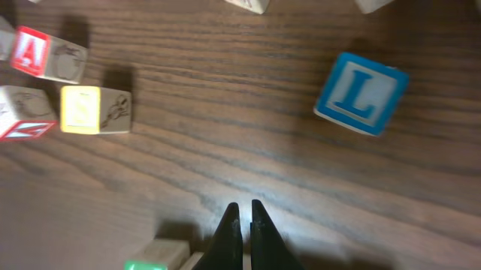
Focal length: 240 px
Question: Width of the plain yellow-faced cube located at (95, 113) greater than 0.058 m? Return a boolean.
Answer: false

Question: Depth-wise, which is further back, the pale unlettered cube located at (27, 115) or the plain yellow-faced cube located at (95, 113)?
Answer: pale unlettered cube

